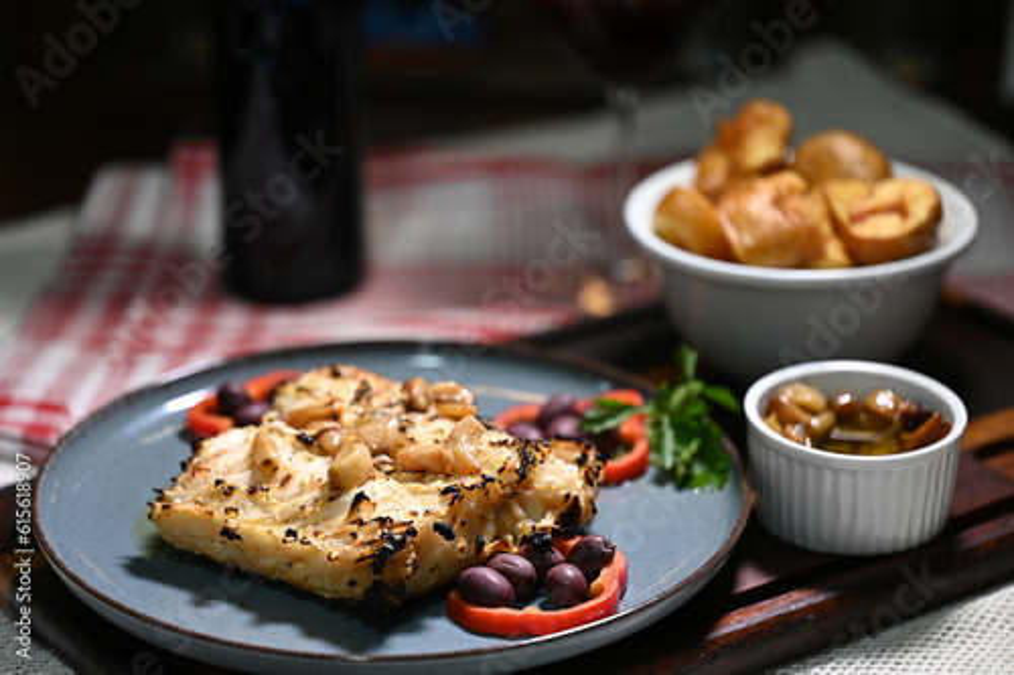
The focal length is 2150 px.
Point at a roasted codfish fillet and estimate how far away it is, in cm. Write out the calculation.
Pixel: (370, 491)
Opposite edges: (151, 507), (597, 479)
Apparent size = sqrt((597 - 151)**2 + (507 - 479)**2) = 447 px
Actual size ~ 16.0 cm
Depth = focal length * actual size / apparent size = 2150 * 16.0 / 447 = 77.0 cm
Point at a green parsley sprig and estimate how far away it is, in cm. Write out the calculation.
Pixel: (678, 424)
Opposite edges: (597, 400), (727, 455)
Apparent size = sqrt((727 - 597)**2 + (455 - 400)**2) = 141 px
Actual size ~ 5.6 cm
Depth = focal length * actual size / apparent size = 2150 * 5.6 / 141 = 85.4 cm
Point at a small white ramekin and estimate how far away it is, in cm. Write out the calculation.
Pixel: (846, 479)
Opposite edges: (749, 459), (956, 477)
Apparent size = sqrt((956 - 749)**2 + (477 - 459)**2) = 208 px
Actual size ~ 7.8 cm
Depth = focal length * actual size / apparent size = 2150 * 7.8 / 208 = 80.6 cm
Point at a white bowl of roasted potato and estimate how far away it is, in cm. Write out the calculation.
Pixel: (795, 244)
Opposite edges: (633, 236), (962, 252)
Apparent size = sqrt((962 - 633)**2 + (252 - 236)**2) = 329 px
Actual size ~ 14.1 cm
Depth = focal length * actual size / apparent size = 2150 * 14.1 / 329 = 92.1 cm
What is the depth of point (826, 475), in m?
0.803
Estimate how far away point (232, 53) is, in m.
1.086
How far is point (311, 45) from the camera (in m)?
1.081
